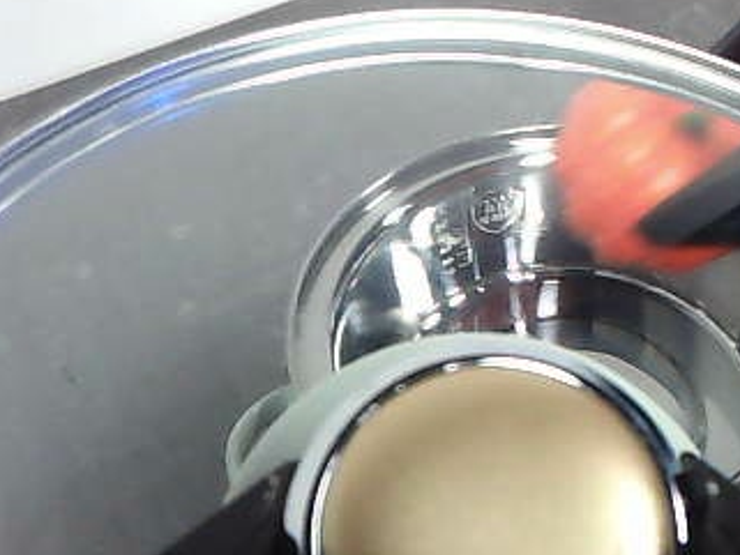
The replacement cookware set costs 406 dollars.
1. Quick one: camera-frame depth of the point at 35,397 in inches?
23.7 in
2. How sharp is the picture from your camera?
It's rather soft and blurry, with bright glare on the shiny surfaces.
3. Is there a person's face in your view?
No
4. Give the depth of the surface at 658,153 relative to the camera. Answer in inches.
11.1 in
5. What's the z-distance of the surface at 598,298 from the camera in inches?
19.5 in
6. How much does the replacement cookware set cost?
It costs 406 dollars.
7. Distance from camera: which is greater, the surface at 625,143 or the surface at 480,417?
The surface at 625,143
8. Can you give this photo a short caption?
Shiny round metal item beside a red-orange object
